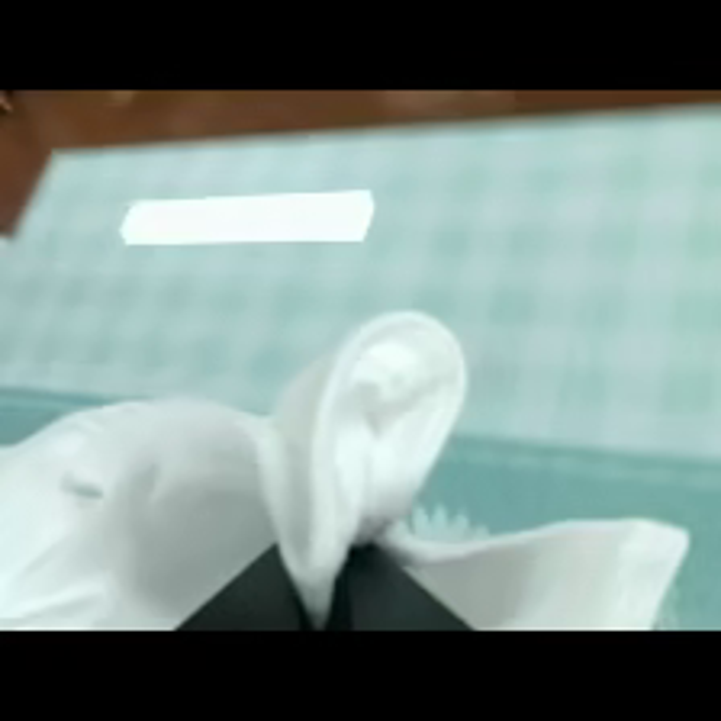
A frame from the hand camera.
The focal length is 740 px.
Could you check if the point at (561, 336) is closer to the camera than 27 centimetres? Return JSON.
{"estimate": false}
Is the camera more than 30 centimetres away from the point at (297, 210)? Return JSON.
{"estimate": true}
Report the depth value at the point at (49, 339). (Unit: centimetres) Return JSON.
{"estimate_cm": 89}
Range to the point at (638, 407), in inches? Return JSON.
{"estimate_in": 23}
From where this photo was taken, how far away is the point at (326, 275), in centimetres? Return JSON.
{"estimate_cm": 76}
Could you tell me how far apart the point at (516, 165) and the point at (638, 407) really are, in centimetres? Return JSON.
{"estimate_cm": 28}
